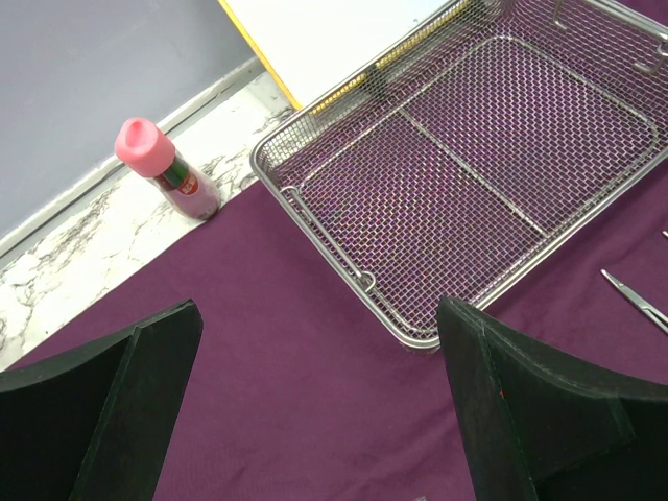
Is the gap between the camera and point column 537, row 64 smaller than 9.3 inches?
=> no
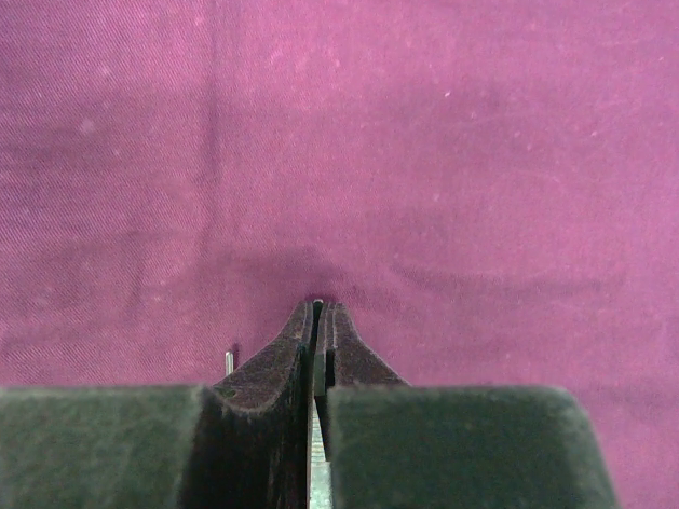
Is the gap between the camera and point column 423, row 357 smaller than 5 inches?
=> no
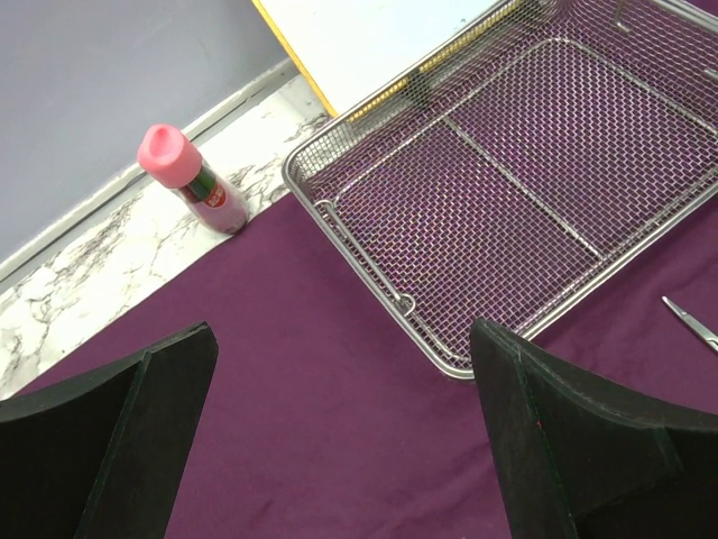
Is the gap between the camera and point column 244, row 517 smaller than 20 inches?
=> yes
